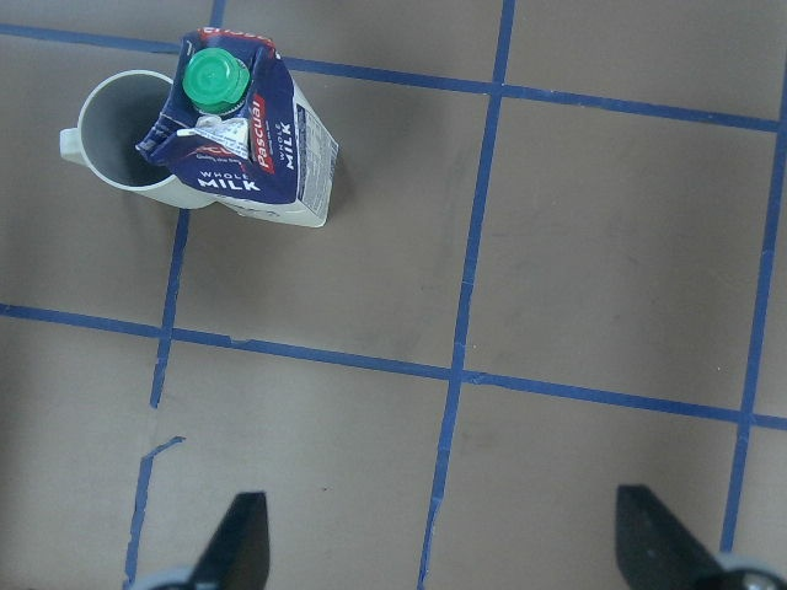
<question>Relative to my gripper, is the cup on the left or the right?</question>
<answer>left</answer>
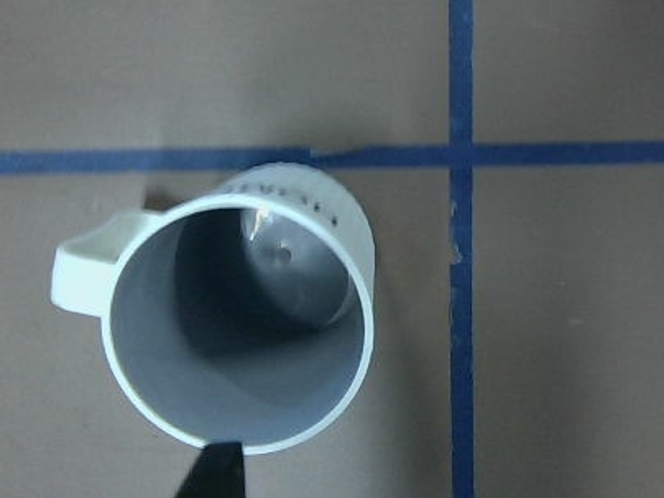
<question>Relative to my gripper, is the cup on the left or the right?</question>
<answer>left</answer>
